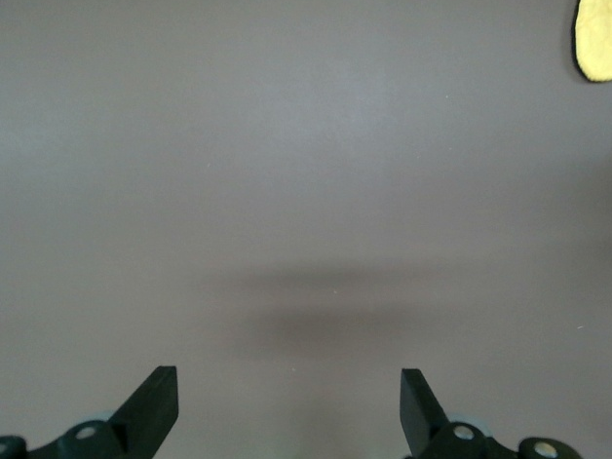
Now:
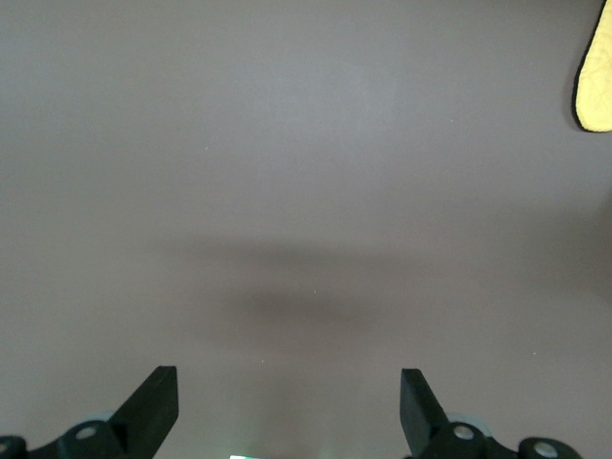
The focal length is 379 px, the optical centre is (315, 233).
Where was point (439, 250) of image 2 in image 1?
[457, 231]
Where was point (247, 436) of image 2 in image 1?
[290, 448]
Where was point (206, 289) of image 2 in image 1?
[228, 304]
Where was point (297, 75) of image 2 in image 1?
[285, 80]
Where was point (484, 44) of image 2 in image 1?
[468, 14]
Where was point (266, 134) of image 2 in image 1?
[264, 142]
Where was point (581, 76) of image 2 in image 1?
[577, 26]
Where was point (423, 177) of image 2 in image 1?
[427, 159]
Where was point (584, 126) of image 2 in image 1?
[590, 77]
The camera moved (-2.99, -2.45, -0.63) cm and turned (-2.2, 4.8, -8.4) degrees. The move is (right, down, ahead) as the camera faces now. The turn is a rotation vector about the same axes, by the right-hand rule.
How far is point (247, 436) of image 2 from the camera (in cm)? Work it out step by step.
Match in image 1: (290, 448)
Lens distortion: small
With the camera's turn undone = (290, 448) rotated by (2.2, -4.8, 8.4) degrees = (229, 424)
Parallax in x = 229 − 247 = -18 px
Pixels from centre = 229 − 315 = -86 px
Depth = (focal length × move right − pixels from centre × move ahead) / parallax = (379 × (-2.99) − (-86) × (-0.63)) / (-18) = (-1133.21 − 54.18) / (-18) = -1187.39 / (-18) = 66.0 cm
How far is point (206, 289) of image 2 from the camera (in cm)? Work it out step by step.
Match in image 1: (228, 304)
Lens distortion: small
With the camera's turn undone = (228, 304) rotated by (2.2, -4.8, 8.4) degrees = (186, 275)
Parallax in x = 186 − 206 = -20 px
Pixels from centre = 186 − 315 = -129 px
Depth = (focal length × move right − pixels from centre × move ahead) / parallax = (379 × (-2.99) − (-129) × (-0.63)) / (-20) = (-1133.21 − 81.27) / (-20) = -1214.48 / (-20) = 60.7 cm
